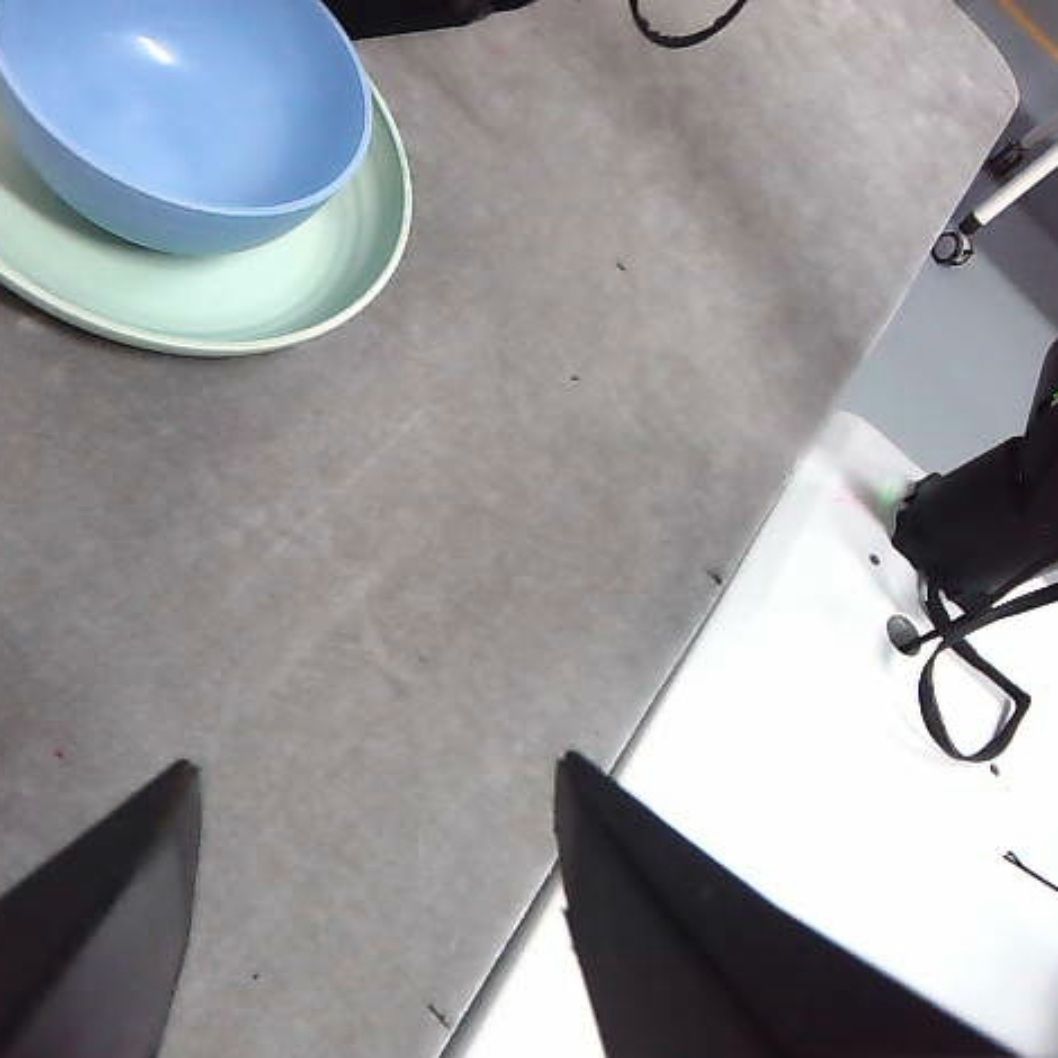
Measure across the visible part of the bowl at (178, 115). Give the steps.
Actual size ≈ 12.8 cm
Edge pixels: (12, 127), (370, 127)
Size in pixels = 370 - 12 = 358 px
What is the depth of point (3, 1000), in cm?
7.4
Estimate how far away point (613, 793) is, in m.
0.108
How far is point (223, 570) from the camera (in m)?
0.347
